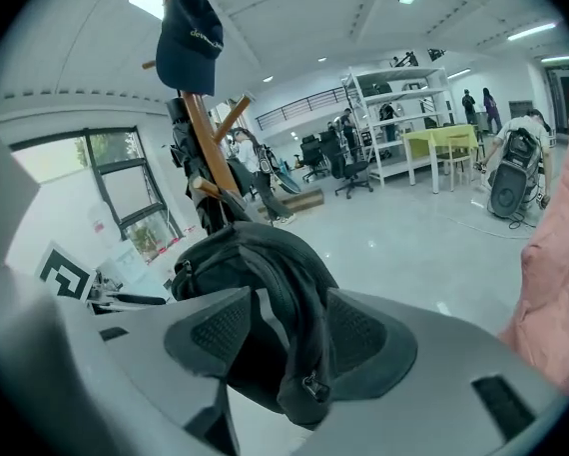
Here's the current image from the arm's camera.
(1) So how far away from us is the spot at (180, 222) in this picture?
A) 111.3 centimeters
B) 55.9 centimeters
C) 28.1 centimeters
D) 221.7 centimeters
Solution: D
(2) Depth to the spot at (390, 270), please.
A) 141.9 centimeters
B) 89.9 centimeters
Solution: B
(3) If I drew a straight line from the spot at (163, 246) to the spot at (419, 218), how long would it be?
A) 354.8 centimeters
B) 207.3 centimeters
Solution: A
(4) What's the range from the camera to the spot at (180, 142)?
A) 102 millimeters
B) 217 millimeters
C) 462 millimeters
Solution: B
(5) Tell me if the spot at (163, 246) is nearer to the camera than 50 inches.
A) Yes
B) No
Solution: B
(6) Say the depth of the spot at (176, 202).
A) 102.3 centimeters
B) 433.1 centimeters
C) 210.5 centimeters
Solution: C
